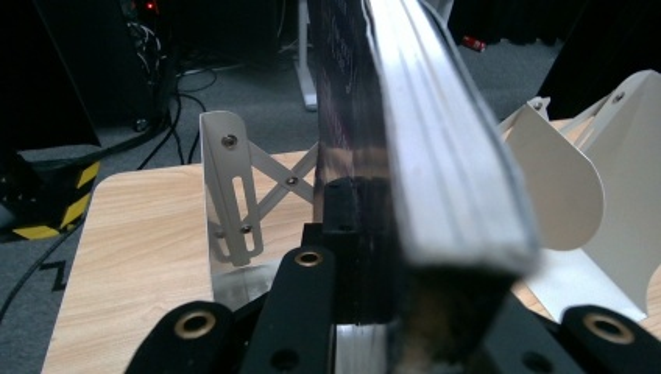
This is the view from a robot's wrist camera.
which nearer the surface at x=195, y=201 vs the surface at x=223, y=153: the surface at x=223, y=153
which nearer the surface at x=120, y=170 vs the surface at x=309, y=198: the surface at x=309, y=198
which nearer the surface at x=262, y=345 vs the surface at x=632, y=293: the surface at x=262, y=345
